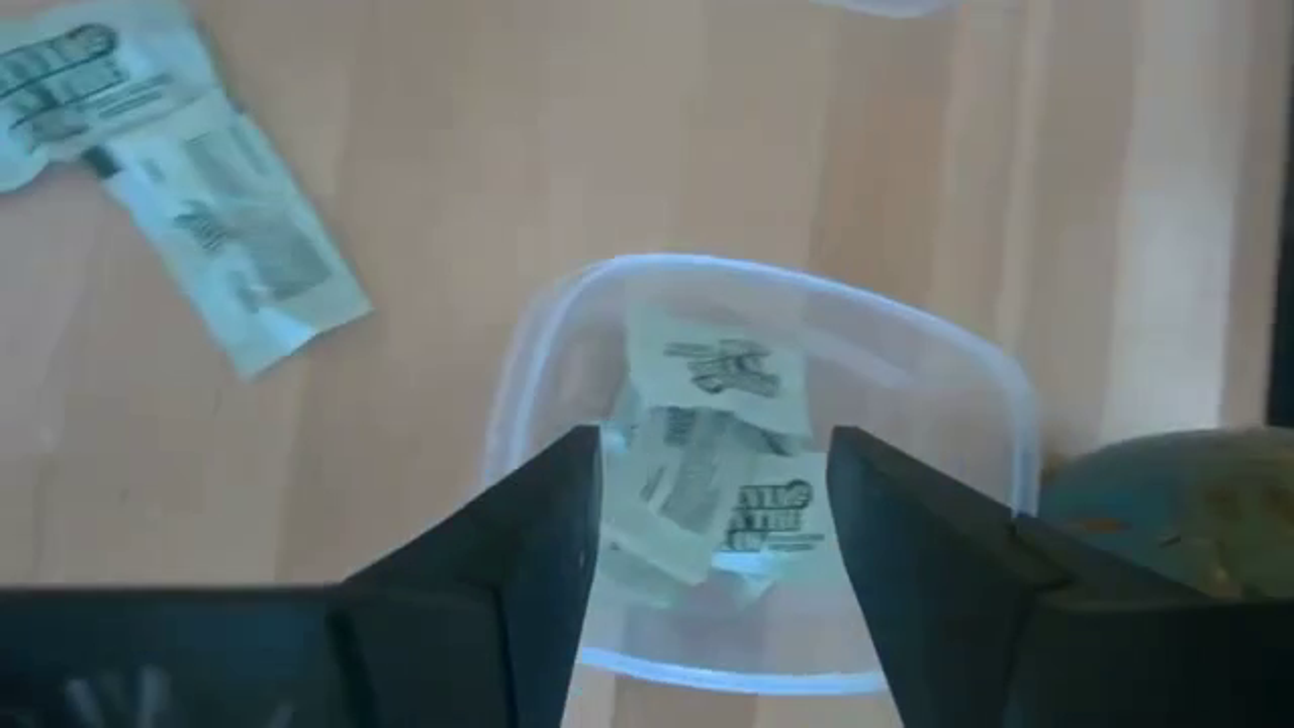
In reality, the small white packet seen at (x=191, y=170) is 0.034 meters wide.
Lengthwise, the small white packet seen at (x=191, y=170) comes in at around 0.060 meters.
